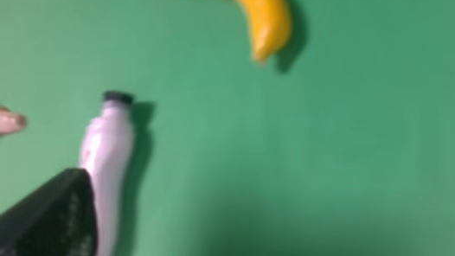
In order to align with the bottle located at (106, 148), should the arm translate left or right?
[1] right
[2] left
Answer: 2
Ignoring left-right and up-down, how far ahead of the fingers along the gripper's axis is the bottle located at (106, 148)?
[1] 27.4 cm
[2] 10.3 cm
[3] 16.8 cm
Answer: 1
